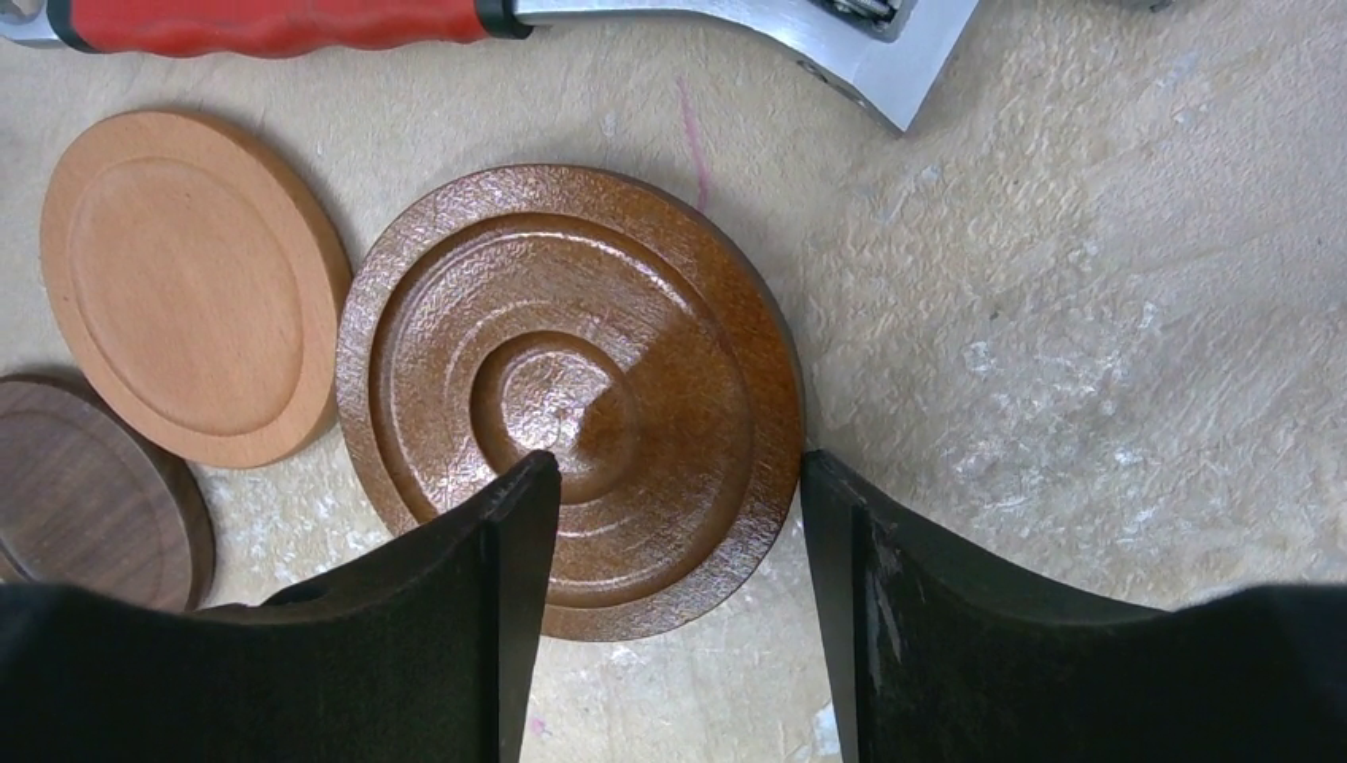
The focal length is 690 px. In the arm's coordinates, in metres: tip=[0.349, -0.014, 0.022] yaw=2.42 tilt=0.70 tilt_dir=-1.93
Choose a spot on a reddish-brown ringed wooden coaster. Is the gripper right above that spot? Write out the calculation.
Reddish-brown ringed wooden coaster: pixel (563, 326)
Where the gripper would land: (679, 463)
Gap right in the picture ≈ -0.024 m
Gap up in the picture ≈ 0.029 m
Picture right, in the arm's axes = (cos(yaw), sin(yaw)) = (cos(2.42), sin(2.42)) = (-0.751, 0.661)
Picture up, in the arm's axes = (-sin(yaw), cos(yaw)) = (-0.661, -0.751)
Move = gap right · picture right + gap up · picture up = -0.024 · (-0.751, 0.661) + 0.029 · (-0.661, -0.751) = (-0.001, -0.038) m
Goal = tip + move = (0.349, -0.014) + (-0.001, -0.038) = (0.348, -0.052) m
Length of the move = √((-0.001)² + (-0.038)²) = 0.038 m
Lined up (within 0.02 m)? 0.038 ≥ 0.02, so no
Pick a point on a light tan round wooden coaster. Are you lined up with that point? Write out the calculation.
Light tan round wooden coaster: pixel (194, 258)
Where the gripper would land: (679, 463)
Gap right in the picture ≈ -0.121 m
Gap up in the picture ≈ 0.042 m
Picture right, in the arm's axes = (cos(yaw), sin(yaw)) = (cos(2.42), sin(2.42)) = (-0.751, 0.661)
Picture up, in the arm's axes = (-sin(yaw), cos(yaw)) = (-0.661, -0.751)
Move = gap right · picture right + gap up · picture up = -0.121 · (-0.751, 0.661) + 0.042 · (-0.661, -0.751) = (0.063, -0.112) m
Goal = tip + move = (0.349, -0.014) + (0.063, -0.112) = (0.412, -0.126) m
Length of the move = √(0.063² + (-0.112)²) = 0.129 m
Lined up (within 0.02 m)? 0.129 ≥ 0.02, so no
